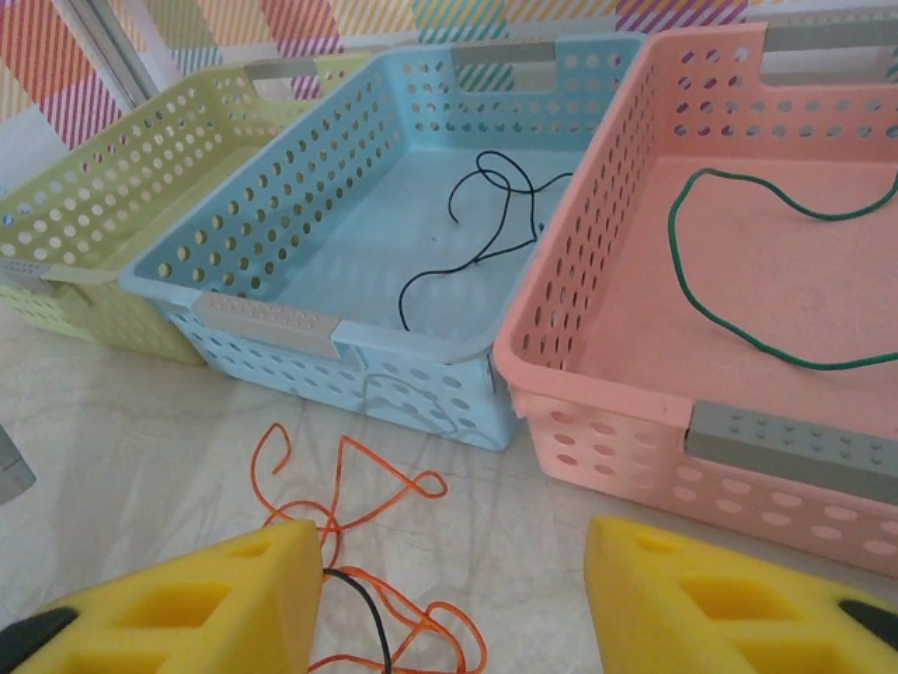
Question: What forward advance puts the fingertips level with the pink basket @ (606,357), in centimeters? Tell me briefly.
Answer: Approx. 17.7 cm.

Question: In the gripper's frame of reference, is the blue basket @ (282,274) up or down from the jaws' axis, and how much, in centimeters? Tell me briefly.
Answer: Move the gripper 5.3 cm down.

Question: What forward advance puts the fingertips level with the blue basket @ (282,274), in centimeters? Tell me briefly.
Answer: Approx. 28.6 cm.

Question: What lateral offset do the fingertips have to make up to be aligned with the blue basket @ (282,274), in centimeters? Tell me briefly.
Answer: Around 11.1 cm left.

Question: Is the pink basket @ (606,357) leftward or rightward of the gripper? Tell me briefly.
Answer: Right!

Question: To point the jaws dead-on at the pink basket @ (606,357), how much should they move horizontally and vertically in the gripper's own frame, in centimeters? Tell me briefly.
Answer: It's 8.0 cm right and 5.8 cm down.

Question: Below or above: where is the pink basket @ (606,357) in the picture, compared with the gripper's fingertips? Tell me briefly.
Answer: The pink basket @ (606,357) appears above the gripper's fingertips in the picture.

